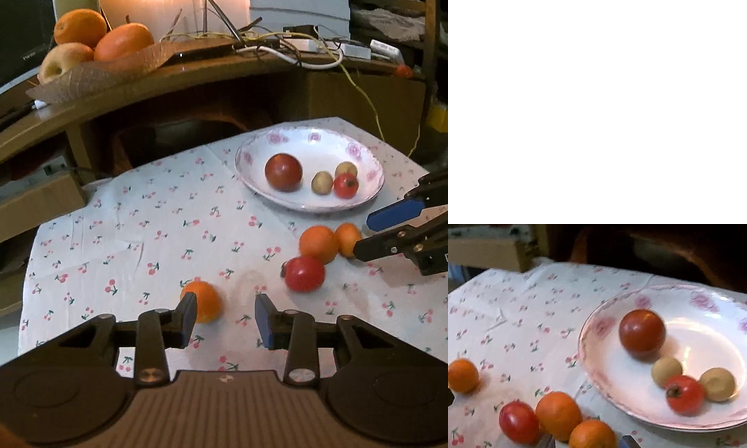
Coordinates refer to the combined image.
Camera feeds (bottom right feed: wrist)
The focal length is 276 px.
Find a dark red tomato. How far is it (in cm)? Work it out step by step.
Location: (641, 334)
Endpoints: (630, 355), (652, 311)
Size in pixels = sqrt((652 - 630)^2 + (355 - 311)^2) = 49 px
Real size ≈ 4.3 cm
Depth = focal length * real size / size in pixels = 276 * 4.3 / 49 = 24.2 cm
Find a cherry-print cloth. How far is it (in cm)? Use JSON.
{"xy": [519, 321], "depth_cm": 32.0}
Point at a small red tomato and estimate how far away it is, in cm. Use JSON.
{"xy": [684, 394], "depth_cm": 18.3}
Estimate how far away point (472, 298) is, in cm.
37.4
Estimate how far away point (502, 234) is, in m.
0.430
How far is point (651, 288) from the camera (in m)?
0.281
